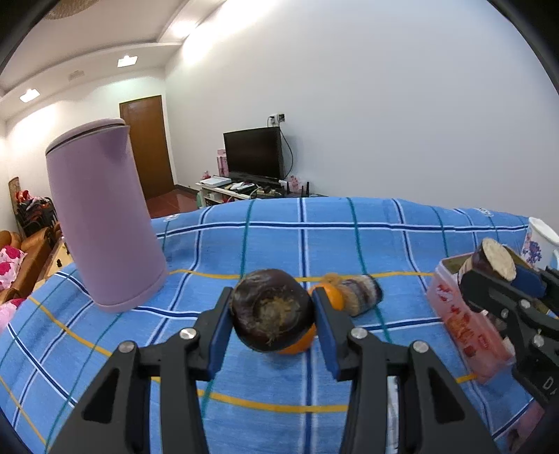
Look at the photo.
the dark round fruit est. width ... 41 mm.
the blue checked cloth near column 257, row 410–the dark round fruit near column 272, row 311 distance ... 99 mm.
